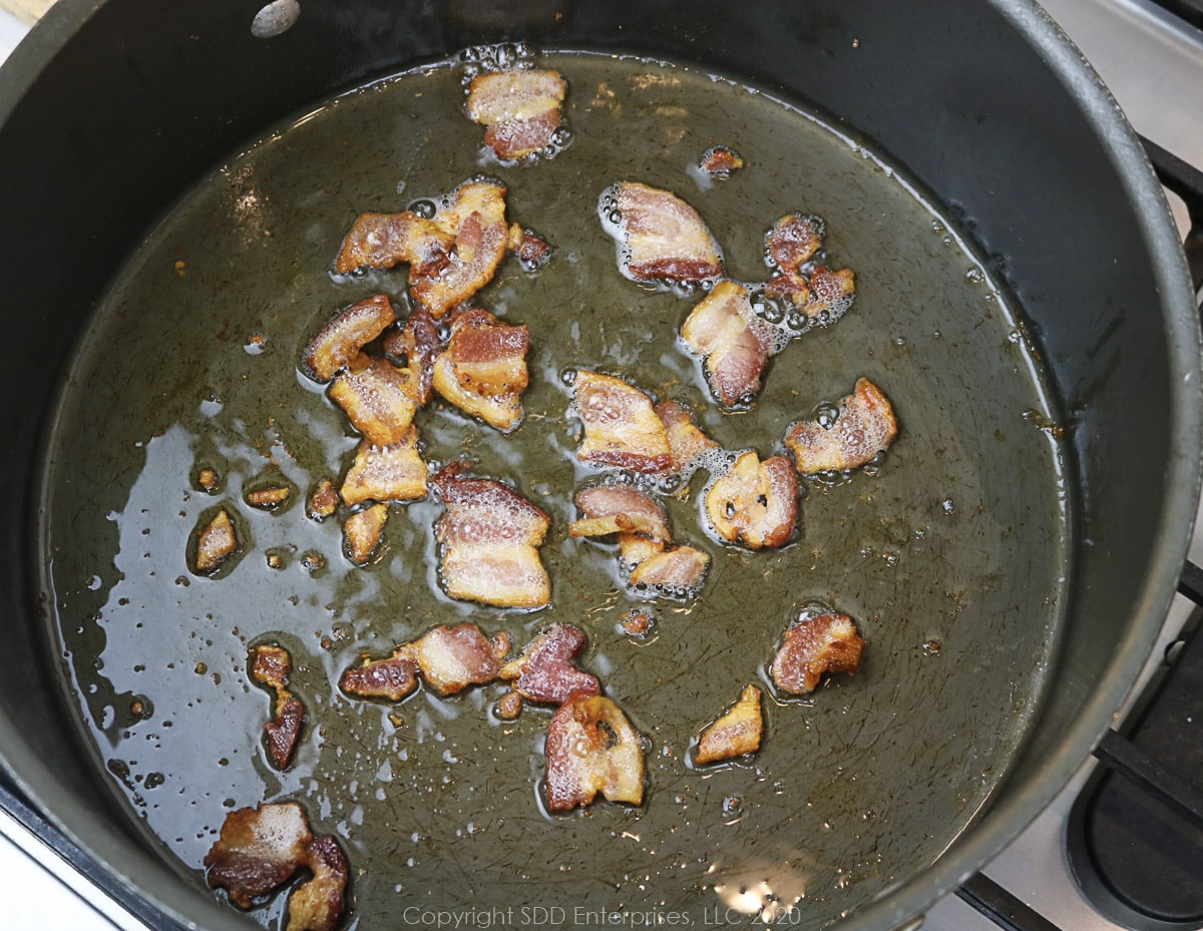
[request] Let me know the depth of the bacon piece at x=435, y=245.
[reply] 411 mm.
[request] Quick one: depth of the spot at pixel x=515, y=365?
[reply] 398 mm.
[request] what is distance of the spot at pixel x=798, y=493 to the camera
[reply] 393 mm.
[request] What's the z-distance of the spot at pixel x=5, y=625 from the camera?
[reply] 379 mm.
[request] What's the camera depth reading for the spot at pixel x=608, y=147?
[reply] 430 mm.
[request] Distance of the bacon piece at x=435, y=245 relative to the spot at pixel x=798, y=493?
[reply] 112 mm.
[request] The spot at pixel x=608, y=147 is how far from the spot at pixel x=515, y=365?
[reply] 72 mm.
